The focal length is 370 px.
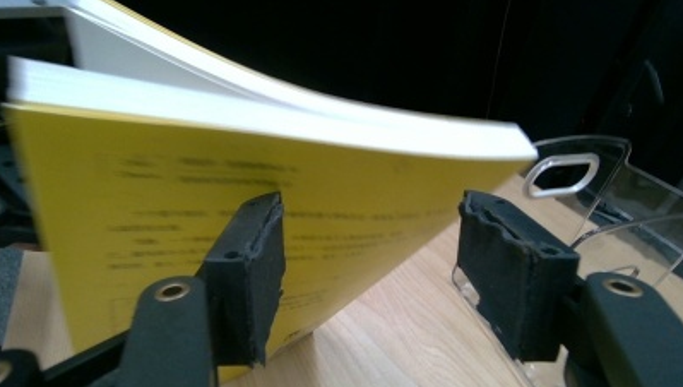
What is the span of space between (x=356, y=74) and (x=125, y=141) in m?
1.375

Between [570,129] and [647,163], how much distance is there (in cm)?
59.9

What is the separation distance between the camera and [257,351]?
73 mm

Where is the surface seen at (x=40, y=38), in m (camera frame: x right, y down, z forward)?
(-0.122, -0.063, 0.149)

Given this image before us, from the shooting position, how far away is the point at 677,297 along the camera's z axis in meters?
0.382

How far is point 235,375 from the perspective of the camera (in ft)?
0.822

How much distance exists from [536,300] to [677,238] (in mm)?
327

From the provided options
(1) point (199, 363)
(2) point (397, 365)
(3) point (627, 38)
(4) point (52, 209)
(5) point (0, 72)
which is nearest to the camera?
(1) point (199, 363)

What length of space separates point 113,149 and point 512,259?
0.093 m

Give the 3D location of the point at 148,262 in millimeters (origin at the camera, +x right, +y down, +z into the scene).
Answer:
(-64, 23, 123)

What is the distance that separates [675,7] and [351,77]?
104.0 cm

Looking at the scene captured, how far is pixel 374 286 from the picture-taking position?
33.8 cm

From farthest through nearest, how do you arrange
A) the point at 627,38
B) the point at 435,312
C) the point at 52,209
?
the point at 627,38 > the point at 435,312 > the point at 52,209

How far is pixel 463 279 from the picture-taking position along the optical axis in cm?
35.4

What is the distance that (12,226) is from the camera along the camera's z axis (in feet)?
0.459

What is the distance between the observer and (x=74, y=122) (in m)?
0.080

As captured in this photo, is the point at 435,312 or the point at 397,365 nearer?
the point at 397,365

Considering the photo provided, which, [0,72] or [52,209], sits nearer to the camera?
[52,209]

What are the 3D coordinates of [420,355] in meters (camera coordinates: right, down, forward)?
(0.061, 0.124, 0.285)

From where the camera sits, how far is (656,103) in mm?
1280

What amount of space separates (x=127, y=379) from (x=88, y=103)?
62mm

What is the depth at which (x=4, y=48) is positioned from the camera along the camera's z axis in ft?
0.467
